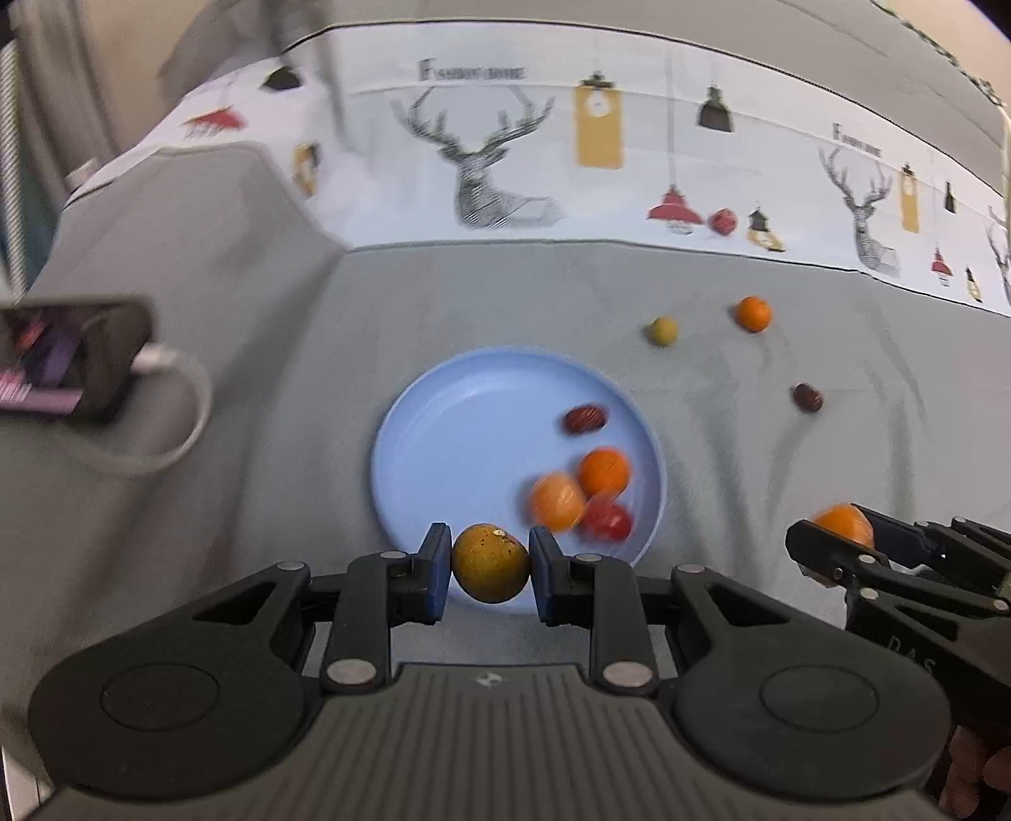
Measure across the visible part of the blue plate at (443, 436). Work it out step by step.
Actual size ≈ 20.1 cm
Edge pixels: (372, 444), (660, 461)
Apparent size = √((660 - 372)² + (461 - 444)²) = 289 px
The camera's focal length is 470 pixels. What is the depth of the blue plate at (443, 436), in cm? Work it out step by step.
Depth = focal length × actual size / apparent size = 470 × 20.1 / 289 = 32.7 cm
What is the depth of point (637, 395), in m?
0.381
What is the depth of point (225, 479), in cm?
25.2
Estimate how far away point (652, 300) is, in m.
0.451
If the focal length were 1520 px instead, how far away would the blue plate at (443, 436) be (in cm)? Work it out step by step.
Depth = focal length × actual size / apparent size = 1520 × 20.1 / 289 = 105.7 cm
